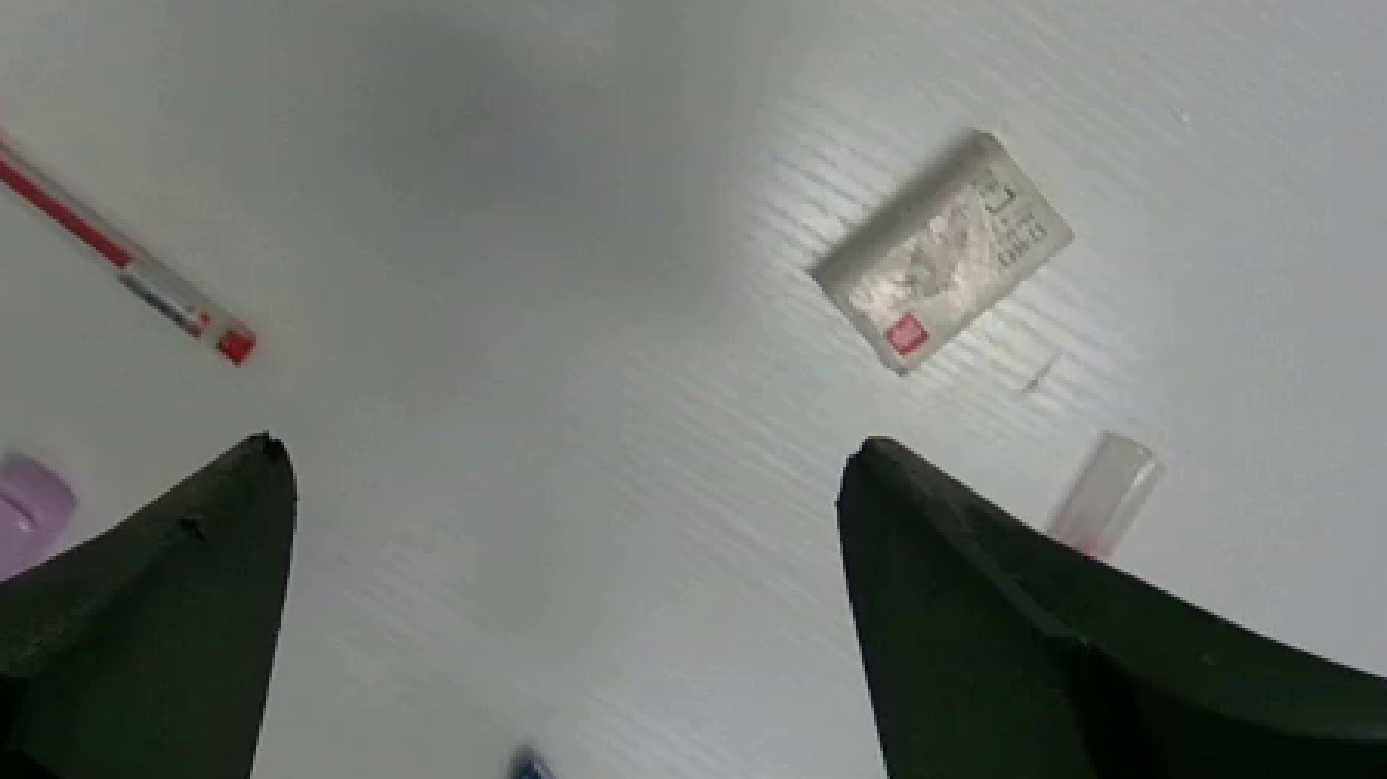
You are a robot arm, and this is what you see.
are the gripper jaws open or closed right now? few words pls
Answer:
open, nothing between them
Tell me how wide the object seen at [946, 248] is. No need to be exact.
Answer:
36 mm
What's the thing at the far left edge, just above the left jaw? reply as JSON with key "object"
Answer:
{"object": "purple rounded plastic-looking item, partly out of view"}
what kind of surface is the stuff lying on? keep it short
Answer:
white, slightly textured tabletop
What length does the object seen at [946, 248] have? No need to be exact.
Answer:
54 mm
